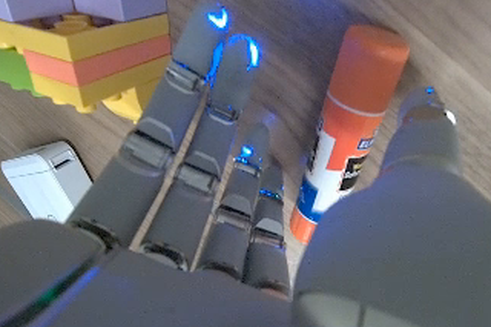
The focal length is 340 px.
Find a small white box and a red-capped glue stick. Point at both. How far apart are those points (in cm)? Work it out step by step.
Small white box: at (46, 175), depth ≈ 26.7 cm
Red-capped glue stick: at (373, 54), depth ≈ 13.3 cm
Difference in the image plane ≈ 22.3 cm
Depth difference = 26.7 − 13.3 = 13.4 cm
Total distance = √(difference in the image plane² + depth difference²) = √(22.3² + 13.4²) = 26.0 cm
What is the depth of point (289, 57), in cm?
16.9
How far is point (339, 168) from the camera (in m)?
0.16
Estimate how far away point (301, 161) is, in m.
0.20
